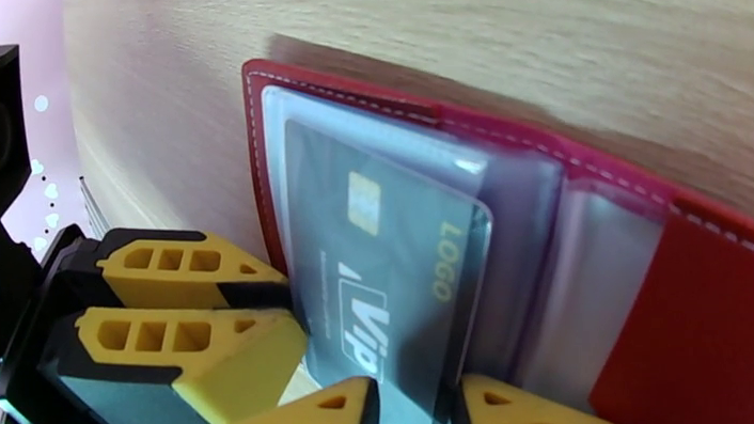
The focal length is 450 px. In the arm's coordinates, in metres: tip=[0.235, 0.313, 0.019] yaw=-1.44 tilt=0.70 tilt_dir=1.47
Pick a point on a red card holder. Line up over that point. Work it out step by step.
Red card holder: pixel (709, 380)
Where the gripper would land: (424, 391)
Gap right in the image ≈ 0.055 m
Gap up in the image ≈ 0.024 m
Image right, in the arm's axes = (cos(yaw), sin(yaw)) = (cos(-1.44), sin(-1.44)) = (0.130, -0.991)
Image up, in the arm's axes = (-sin(yaw), cos(yaw)) = (0.991, 0.130)
Move = gap right × image right + gap up × image up = 0.055 × (0.130, -0.991) + 0.024 × (0.991, 0.130) = (0.031, -0.051) m
Goal = tip + move = (0.235, 0.313) + (0.031, -0.051) = (0.266, 0.262) m
Length of the move = √(0.031² + (-0.051)²) = 0.060 m
Lined up already (within 0.02 m)? 0.060 ≥ 0.02, so no
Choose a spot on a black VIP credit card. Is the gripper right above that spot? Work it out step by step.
Black VIP credit card: pixel (389, 246)
Where the gripper would land: (424, 391)
Gap right in the image ≈ -0.009 m
Gap up in the image ≈ 0.034 m
Image right, in the arm's axes = (cos(yaw), sin(yaw)) = (cos(-1.44), sin(-1.44)) = (0.130, -0.991)
Image up, in the arm's axes = (-sin(yaw), cos(yaw)) = (0.991, 0.130)
Move = gap right × image right + gap up × image up = -0.009 × (0.130, -0.991) + 0.034 × (0.991, 0.130) = (0.033, 0.013) m
Goal = tip + move = (0.235, 0.313) + (0.033, 0.013) = (0.268, 0.326) m
Length of the move = √(0.033² + 0.013²) = 0.035 m
Lined up (within 0.02 m)? 0.035 ≥ 0.02, so no
